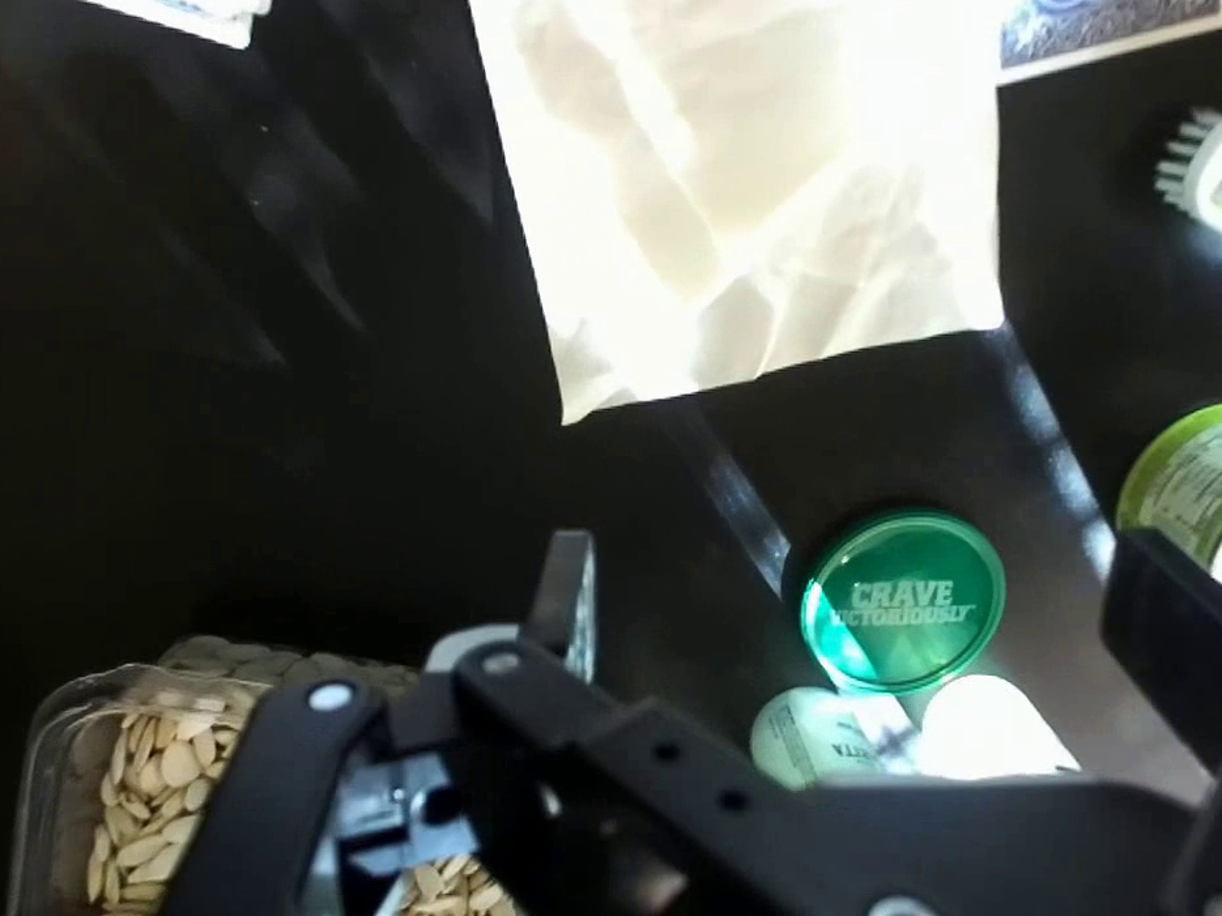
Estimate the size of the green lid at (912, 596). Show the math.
True span ≈ 8.5 cm
Endpoints: (818, 659), (990, 545)
Span in pixels = √((990 − 818)² + (659 − 545)²) = 206 px
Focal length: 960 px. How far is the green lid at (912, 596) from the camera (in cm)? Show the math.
Depth = focal length × true span ÷ span in pixels = 960 × 8.5 ÷ 206 = 39.6 cm
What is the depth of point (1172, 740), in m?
0.45
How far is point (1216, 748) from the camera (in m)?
0.13
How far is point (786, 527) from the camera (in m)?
0.38
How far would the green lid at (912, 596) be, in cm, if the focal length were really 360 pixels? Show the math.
Depth = focal length × true span ÷ span in pixels = 360 × 8.5 ÷ 206 = 14.9 cm
